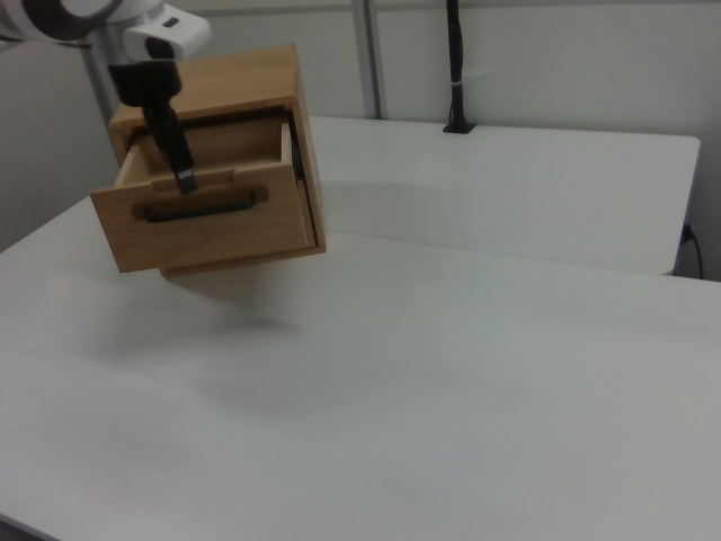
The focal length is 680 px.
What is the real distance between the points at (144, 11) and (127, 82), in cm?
8.2
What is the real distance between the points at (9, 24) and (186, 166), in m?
0.232
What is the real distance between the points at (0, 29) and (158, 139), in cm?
20.3
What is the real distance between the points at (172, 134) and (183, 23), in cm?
12.2
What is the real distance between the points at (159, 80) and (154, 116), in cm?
4.3
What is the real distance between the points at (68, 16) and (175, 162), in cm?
20.4
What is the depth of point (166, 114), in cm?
79.9
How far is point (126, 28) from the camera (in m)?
0.722
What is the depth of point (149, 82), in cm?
77.0
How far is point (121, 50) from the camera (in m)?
0.735
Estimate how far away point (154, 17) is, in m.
0.738
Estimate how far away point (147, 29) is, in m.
0.723
